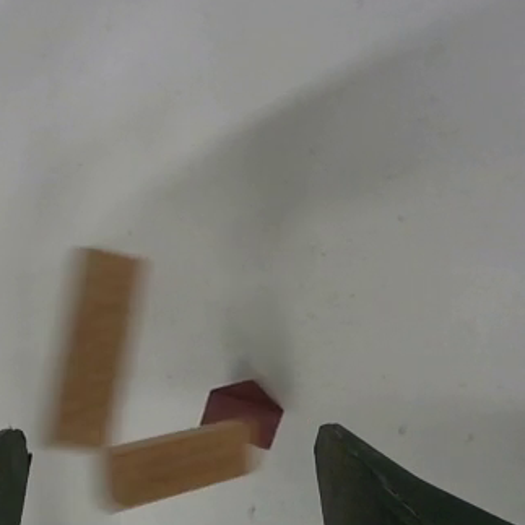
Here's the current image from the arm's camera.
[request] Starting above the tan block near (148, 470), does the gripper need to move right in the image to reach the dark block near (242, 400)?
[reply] yes
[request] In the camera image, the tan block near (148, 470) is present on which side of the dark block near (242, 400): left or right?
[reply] left
